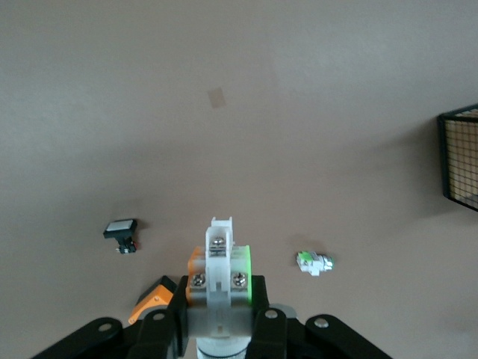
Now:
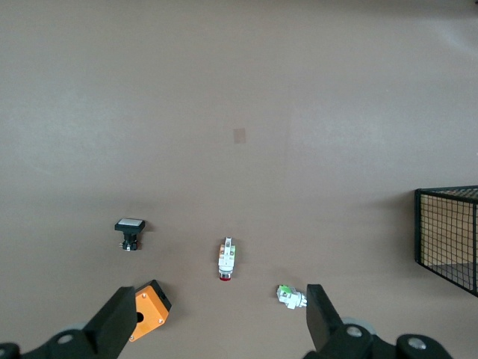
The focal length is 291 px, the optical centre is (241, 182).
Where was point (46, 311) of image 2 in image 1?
[64, 327]
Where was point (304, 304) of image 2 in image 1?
[328, 267]
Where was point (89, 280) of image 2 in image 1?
[97, 291]
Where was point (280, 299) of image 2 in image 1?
[302, 268]
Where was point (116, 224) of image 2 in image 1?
[105, 232]
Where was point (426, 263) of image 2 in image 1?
[457, 197]
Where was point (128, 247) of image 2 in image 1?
[125, 250]
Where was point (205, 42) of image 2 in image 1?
out of view
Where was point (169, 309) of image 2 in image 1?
hidden
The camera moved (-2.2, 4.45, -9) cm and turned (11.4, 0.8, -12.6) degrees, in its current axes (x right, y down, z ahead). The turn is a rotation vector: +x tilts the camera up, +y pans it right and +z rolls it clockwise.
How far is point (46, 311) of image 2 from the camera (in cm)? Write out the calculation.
In image 1: (64, 327)
Lens distortion: small
Without the rotation = (64, 327) rotated by (-11.4, -0.8, 12.6) degrees = (-1, 359)
Parallax in y = 359 - 311 = 48 px
Pixels from centre = 359 - 182 = 177 px
Depth = (focal length * move down - pixels from centre * move ahead) / parallax = (291 * 4.45 - 177 * (-9)) / 48 = (1294.95 - (-1593)) / 48 = 2887.95 / 48 = 60.2 cm
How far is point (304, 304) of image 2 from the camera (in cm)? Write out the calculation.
In image 1: (328, 267)
Lens distortion: small
Without the rotation = (328, 267) rotated by (-11.4, -0.8, 12.6) degrees = (302, 352)
Parallax in y = 352 - 304 = 48 px
Pixels from centre = 352 - 182 = 170 px
Depth = (focal length * move down - pixels from centre * move ahead) / parallax = (291 * 4.45 - 170 * (-9)) / 48 = (1294.95 - (-1530)) / 48 = 2824.95 / 48 = 58.9 cm
